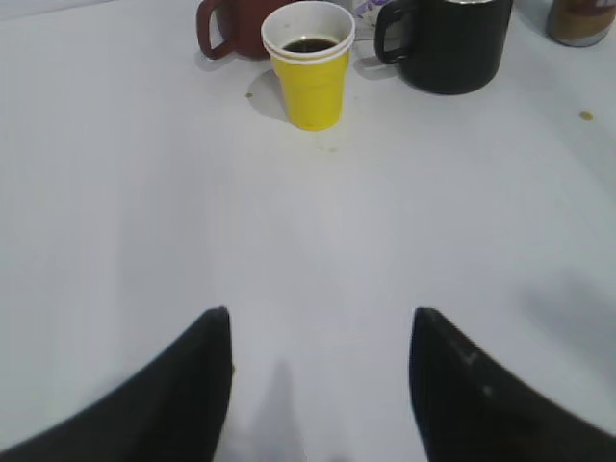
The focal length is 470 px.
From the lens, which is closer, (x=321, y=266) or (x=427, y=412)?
(x=427, y=412)

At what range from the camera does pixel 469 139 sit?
15.20 inches

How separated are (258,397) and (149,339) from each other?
0.263 feet

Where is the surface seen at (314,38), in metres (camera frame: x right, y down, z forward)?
(0.005, -0.146, 0.392)

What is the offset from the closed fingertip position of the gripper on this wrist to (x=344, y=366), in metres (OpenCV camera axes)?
(0.018, 0.053, 0.159)

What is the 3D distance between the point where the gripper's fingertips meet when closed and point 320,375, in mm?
167

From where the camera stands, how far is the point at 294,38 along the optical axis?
39.2cm

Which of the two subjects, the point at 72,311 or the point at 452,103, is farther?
the point at 452,103

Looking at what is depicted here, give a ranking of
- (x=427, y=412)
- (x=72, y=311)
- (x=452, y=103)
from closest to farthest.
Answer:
(x=427, y=412) < (x=72, y=311) < (x=452, y=103)

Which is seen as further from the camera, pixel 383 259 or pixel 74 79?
pixel 74 79

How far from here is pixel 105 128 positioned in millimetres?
428

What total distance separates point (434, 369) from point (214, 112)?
0.373 m

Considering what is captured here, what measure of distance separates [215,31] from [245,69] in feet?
0.259

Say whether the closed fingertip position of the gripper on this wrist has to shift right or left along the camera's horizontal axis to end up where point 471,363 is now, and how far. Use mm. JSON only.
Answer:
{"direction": "right", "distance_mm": 28}

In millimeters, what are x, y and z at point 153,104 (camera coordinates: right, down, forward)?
(-144, -103, 444)

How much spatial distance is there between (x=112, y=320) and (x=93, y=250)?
62mm

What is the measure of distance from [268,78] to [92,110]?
16.6cm

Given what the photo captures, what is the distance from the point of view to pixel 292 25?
385 mm

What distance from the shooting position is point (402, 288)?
30.7 cm

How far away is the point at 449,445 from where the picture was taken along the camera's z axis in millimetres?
92

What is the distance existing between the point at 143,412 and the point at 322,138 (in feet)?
1.125

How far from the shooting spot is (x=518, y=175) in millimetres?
359

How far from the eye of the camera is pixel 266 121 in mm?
418

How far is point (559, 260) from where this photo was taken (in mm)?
311

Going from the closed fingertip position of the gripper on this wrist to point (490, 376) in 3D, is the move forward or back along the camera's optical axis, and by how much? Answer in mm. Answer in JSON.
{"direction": "back", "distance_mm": 35}

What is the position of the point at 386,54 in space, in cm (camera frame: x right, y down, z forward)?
(6.9, -14.1, 41.8)

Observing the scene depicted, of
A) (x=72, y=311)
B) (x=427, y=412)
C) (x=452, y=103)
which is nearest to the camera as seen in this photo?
(x=427, y=412)
